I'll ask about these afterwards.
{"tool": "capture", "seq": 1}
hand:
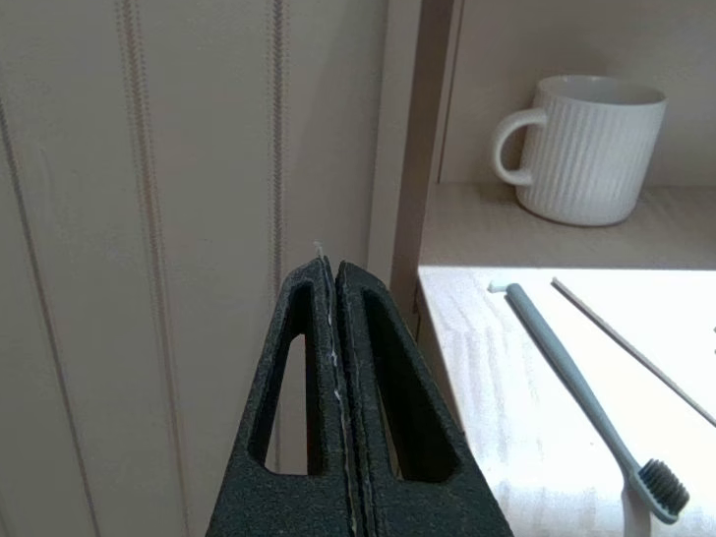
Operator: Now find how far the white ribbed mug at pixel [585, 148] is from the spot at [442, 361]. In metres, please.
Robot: About 0.227 meters.
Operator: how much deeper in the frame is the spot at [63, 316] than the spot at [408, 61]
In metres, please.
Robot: Approximately 0.231 meters.
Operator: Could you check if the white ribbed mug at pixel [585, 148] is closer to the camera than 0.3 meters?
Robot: No.
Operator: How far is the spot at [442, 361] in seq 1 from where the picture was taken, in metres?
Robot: It's about 0.394 meters away.
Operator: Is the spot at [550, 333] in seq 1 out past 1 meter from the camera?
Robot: No.
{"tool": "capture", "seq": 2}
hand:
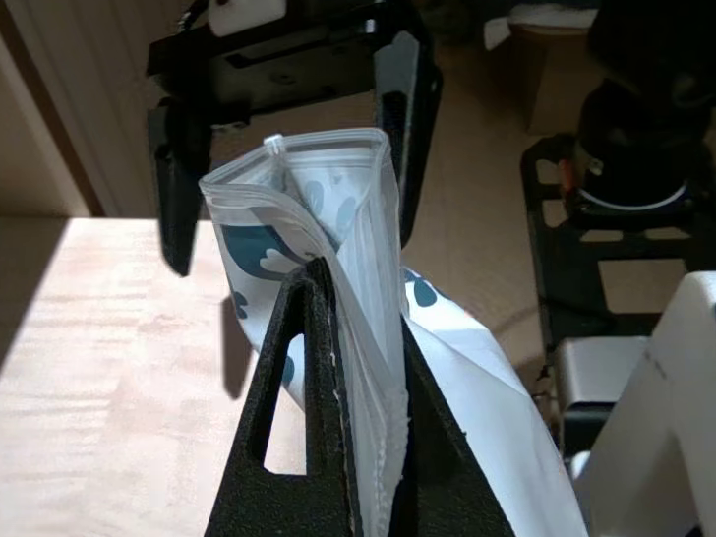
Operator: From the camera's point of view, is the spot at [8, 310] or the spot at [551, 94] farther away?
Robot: The spot at [551, 94] is the farther one.
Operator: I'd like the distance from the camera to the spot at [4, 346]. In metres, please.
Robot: It's roughly 0.378 meters from the lens.
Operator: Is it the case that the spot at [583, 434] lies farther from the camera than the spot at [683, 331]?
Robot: Yes.
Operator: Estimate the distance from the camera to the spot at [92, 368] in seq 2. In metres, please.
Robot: The camera is 0.368 meters from the spot at [92, 368] in seq 2.
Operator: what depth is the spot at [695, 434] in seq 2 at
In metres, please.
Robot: That's 0.235 meters.
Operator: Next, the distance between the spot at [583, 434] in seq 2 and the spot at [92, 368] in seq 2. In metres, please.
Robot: Just about 0.326 meters.
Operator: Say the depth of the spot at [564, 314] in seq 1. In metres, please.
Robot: About 0.442 meters.
